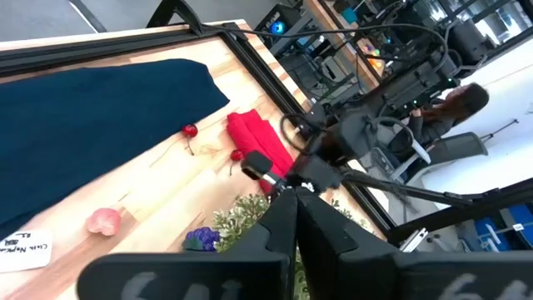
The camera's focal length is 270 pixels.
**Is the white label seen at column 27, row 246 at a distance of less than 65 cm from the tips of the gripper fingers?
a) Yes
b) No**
a

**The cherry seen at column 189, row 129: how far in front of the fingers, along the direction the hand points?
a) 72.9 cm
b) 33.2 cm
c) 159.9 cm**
b

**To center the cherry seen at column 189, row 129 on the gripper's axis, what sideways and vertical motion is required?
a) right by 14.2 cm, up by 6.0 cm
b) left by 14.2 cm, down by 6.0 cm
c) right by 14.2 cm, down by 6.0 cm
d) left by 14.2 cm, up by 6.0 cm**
b

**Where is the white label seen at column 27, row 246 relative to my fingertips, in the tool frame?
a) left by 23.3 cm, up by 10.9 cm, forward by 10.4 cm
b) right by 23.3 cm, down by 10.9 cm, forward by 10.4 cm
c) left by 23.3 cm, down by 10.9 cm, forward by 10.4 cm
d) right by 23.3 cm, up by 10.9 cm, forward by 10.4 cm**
c

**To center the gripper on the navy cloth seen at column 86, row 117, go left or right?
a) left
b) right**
a

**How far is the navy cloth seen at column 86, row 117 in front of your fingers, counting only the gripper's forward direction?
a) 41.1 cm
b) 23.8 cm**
b

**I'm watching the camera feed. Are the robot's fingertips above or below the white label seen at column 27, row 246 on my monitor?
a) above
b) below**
a

